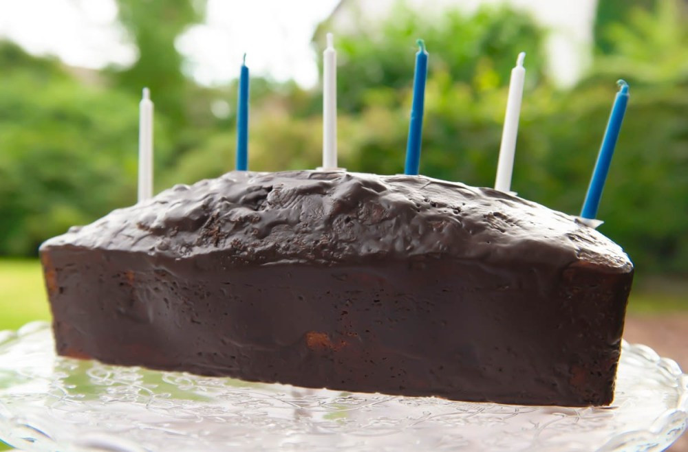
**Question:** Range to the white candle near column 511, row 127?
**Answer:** ~35.6 centimetres.

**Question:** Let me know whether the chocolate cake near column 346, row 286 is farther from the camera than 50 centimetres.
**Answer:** No.

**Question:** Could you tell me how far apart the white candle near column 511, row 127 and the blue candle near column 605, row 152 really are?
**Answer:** ~4.0 centimetres.

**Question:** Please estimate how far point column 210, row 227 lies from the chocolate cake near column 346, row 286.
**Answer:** ~6.2 centimetres.

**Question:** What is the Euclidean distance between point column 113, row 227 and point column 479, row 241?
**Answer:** ~15.6 centimetres.

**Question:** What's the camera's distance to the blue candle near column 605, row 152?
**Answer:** ~34.9 centimetres.

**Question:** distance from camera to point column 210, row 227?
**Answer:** ~33.8 centimetres.

